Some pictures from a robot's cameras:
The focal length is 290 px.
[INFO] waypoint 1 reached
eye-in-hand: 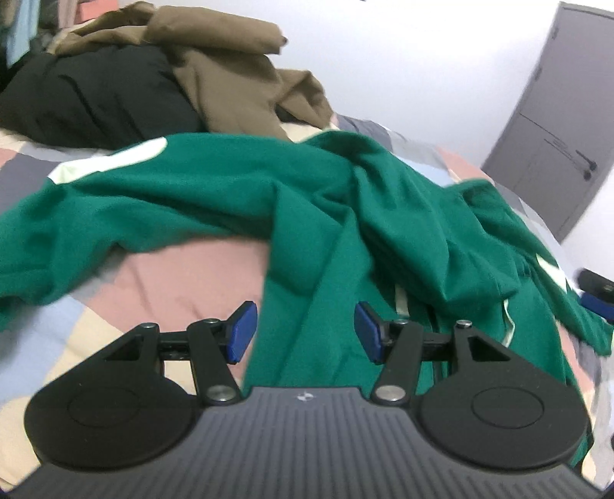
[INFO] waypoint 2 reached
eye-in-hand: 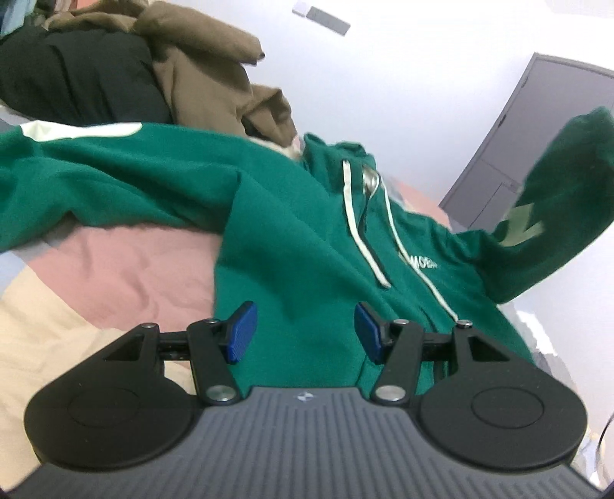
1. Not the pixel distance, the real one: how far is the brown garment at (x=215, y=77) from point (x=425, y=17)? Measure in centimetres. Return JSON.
{"answer_cm": 168.7}
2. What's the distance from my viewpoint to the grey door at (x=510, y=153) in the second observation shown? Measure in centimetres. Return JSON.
{"answer_cm": 158.1}
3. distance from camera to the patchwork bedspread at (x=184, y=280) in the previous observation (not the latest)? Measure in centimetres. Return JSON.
{"answer_cm": 26.7}
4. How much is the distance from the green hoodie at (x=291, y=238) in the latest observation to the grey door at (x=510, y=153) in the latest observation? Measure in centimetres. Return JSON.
{"answer_cm": 202.6}
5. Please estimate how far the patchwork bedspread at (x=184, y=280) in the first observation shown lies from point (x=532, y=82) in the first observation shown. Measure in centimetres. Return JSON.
{"answer_cm": 237.6}
